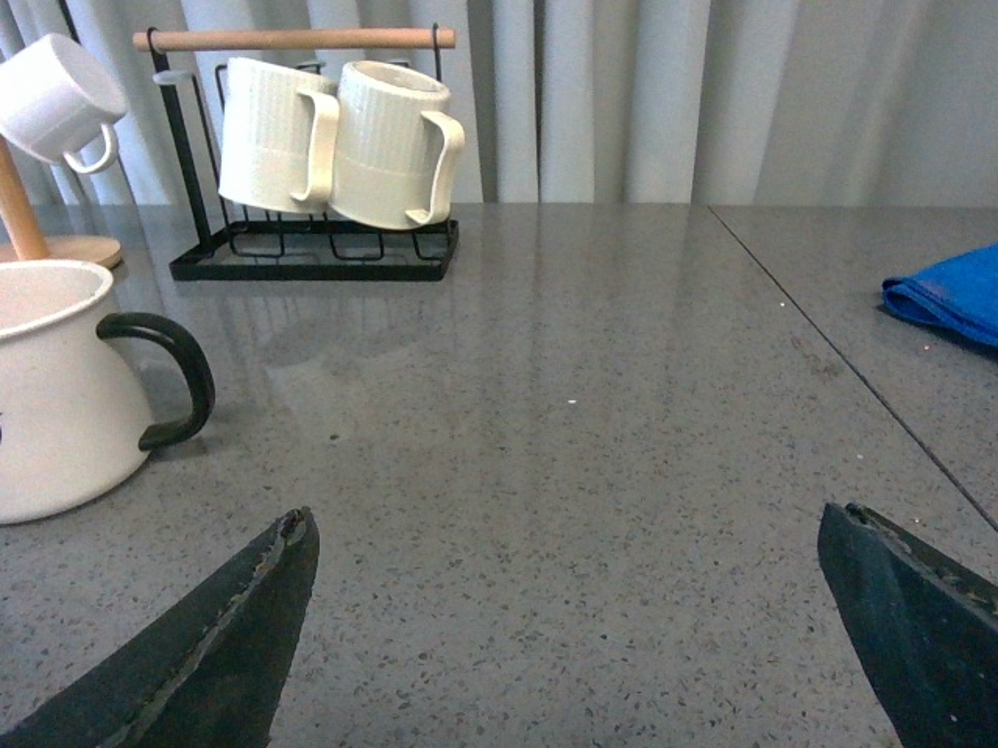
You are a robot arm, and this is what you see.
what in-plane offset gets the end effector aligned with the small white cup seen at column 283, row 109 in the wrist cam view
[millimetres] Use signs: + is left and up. [160, 19]
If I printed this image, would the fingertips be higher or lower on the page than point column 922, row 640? higher
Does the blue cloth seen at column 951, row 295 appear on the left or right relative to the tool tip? right
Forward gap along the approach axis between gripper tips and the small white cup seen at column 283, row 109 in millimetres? 389
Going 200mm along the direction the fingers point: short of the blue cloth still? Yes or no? yes
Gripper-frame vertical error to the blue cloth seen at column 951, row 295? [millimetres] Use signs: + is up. -81
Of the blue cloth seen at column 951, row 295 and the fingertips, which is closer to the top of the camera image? the blue cloth seen at column 951, row 295
